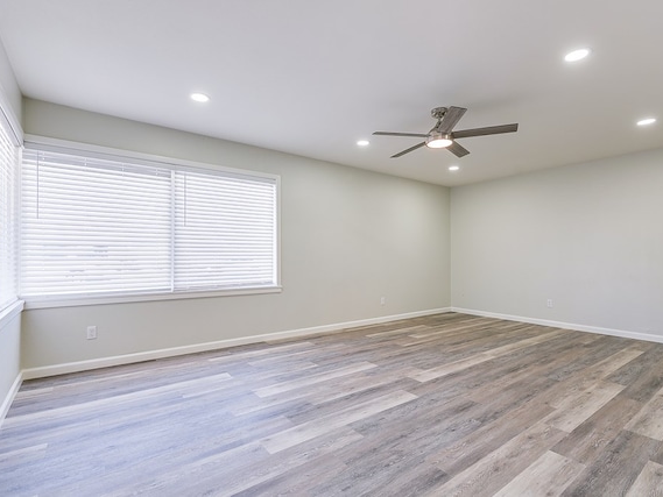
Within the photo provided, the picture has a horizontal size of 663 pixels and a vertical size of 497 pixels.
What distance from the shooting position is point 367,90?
302cm

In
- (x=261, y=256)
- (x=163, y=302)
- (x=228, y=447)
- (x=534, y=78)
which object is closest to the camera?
(x=228, y=447)

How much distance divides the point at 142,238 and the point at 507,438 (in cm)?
390

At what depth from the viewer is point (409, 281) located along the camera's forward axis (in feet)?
21.0

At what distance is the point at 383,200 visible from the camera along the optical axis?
6.02 m

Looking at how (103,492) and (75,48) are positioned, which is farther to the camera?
(75,48)

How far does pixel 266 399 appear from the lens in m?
2.82

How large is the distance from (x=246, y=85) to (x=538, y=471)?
344cm

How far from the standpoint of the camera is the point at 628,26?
210cm

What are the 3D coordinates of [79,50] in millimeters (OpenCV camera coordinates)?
(-1814, -1433, 2534)

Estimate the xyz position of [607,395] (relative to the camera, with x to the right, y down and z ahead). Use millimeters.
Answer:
(2335, 1238, 2807)

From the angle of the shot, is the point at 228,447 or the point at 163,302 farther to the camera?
the point at 163,302

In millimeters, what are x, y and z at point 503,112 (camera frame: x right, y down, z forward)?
(1754, -1383, 3406)

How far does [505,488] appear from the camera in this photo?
1.71 m

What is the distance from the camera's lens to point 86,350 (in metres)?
3.56

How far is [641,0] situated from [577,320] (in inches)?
188

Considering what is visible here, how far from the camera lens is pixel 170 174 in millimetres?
4078

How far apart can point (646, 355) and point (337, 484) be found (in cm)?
425

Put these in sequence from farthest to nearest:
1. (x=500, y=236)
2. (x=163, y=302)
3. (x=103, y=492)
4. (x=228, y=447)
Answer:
(x=500, y=236) > (x=163, y=302) > (x=228, y=447) > (x=103, y=492)

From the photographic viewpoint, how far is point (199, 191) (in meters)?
4.27

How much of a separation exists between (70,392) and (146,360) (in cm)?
86

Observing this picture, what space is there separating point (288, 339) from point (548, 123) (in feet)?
13.6

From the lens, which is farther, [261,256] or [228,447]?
[261,256]
